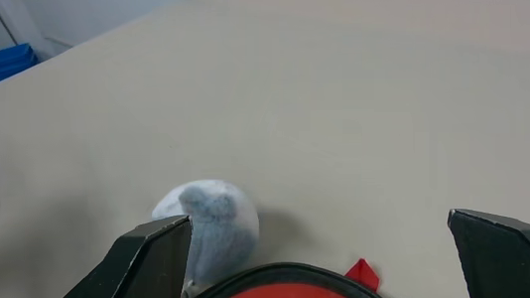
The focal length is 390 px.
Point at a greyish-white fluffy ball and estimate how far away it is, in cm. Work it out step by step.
Location: (224, 221)
Endpoints: (191, 182), (229, 275)
Apparent size = sqrt((229 - 191)^2 + (275 - 182)^2) = 100 px
Real size ≈ 6.8 cm
Distance from the camera = focal length * real size / apparent size = 390 * 6.8 / 100 = 26.5 cm
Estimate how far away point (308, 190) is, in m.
0.33
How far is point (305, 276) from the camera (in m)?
0.26
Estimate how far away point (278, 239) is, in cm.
29.7
